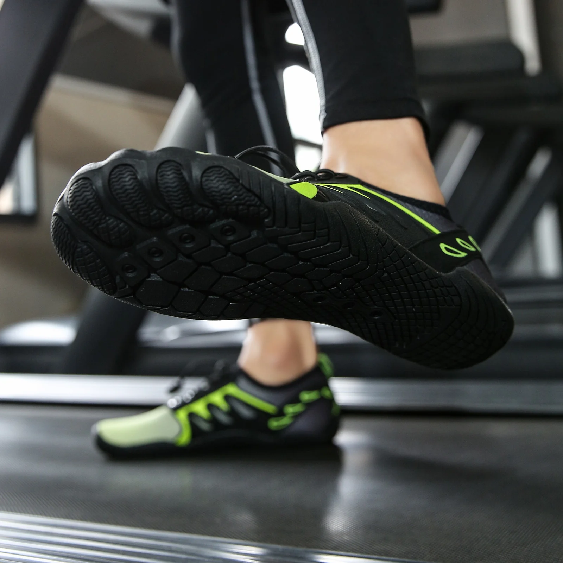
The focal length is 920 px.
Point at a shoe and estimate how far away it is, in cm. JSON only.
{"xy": [281, 252], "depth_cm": 49.3}
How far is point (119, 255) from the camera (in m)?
0.487
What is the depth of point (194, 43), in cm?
71.2
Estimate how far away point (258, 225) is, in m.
0.483
